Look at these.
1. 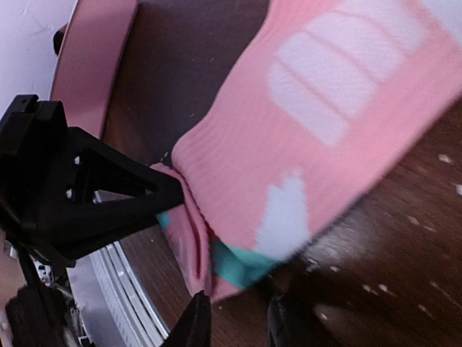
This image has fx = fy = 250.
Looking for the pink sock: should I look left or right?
Right.
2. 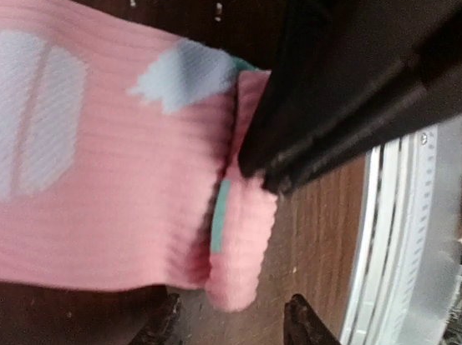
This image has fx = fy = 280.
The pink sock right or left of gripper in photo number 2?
Left.
